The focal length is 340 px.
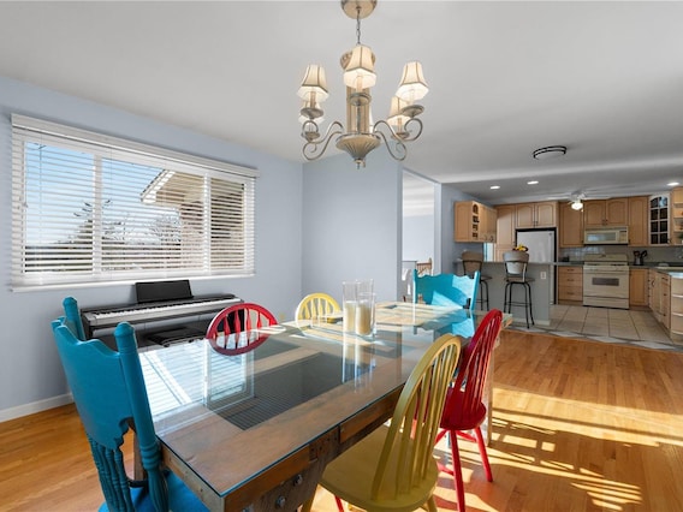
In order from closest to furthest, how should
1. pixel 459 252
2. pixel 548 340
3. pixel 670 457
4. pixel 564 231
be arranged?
pixel 670 457, pixel 548 340, pixel 459 252, pixel 564 231

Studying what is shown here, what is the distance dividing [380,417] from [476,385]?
72cm

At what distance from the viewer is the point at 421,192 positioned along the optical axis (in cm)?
618

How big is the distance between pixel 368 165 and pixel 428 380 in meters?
3.23

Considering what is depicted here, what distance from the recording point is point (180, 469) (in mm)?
693

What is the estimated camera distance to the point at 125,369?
2.19ft

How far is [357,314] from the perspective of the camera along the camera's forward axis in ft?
5.63

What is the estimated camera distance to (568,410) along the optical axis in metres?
2.58

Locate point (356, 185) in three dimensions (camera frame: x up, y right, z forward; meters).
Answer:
(0.82, 0.17, 4.01)

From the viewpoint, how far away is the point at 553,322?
5636mm

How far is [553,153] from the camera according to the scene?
3926 millimetres

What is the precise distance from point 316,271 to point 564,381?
2731 millimetres

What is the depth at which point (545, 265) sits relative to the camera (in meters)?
5.30

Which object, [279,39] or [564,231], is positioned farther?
[564,231]

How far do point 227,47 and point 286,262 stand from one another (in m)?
2.62

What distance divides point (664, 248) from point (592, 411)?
638 centimetres

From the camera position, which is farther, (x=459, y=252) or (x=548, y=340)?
(x=459, y=252)

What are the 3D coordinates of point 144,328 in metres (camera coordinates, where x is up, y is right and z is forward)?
(-0.57, -1.55, 2.62)

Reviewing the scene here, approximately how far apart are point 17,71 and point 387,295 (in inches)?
138

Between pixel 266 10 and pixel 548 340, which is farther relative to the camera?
pixel 548 340

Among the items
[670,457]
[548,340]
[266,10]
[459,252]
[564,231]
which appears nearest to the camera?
[266,10]

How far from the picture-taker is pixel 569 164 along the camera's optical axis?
464 cm

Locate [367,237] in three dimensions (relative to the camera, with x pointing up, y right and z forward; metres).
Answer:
(0.21, 0.29, 3.94)
